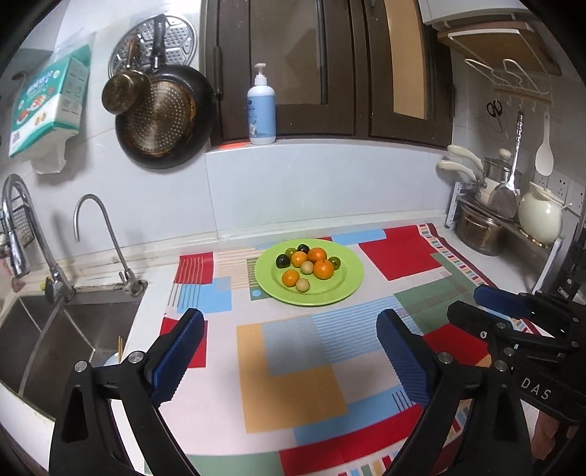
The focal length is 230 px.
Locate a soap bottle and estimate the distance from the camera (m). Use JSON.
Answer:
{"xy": [261, 110], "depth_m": 0.399}

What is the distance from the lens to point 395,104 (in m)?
0.49

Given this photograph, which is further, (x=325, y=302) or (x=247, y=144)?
(x=247, y=144)

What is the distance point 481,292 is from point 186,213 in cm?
53.7

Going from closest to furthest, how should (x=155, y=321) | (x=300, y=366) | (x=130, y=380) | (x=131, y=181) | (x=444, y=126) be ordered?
(x=130, y=380) → (x=300, y=366) → (x=155, y=321) → (x=131, y=181) → (x=444, y=126)

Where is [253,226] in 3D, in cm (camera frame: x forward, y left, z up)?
(52.8, 8.8, 5.3)

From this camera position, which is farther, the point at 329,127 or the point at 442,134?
the point at 442,134

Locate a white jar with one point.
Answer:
[540, 212]

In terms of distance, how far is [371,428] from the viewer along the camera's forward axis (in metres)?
0.19

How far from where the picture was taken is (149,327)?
1.099ft

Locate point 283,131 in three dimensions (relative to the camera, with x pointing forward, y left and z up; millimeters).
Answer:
(488, 17, 281)

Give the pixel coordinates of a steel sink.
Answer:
(65, 330)

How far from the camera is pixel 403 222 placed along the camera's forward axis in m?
0.59

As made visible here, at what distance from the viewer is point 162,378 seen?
0.07 meters

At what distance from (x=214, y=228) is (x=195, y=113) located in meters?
0.27

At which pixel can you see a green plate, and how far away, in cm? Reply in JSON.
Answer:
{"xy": [348, 282], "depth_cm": 41.6}

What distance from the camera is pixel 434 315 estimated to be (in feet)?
1.11

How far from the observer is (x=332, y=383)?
10.13 inches

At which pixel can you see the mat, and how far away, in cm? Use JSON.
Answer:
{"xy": [293, 385], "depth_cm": 25.9}

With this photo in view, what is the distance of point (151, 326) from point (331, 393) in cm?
32.5

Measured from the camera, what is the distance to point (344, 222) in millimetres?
562

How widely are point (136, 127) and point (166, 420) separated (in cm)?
49.2
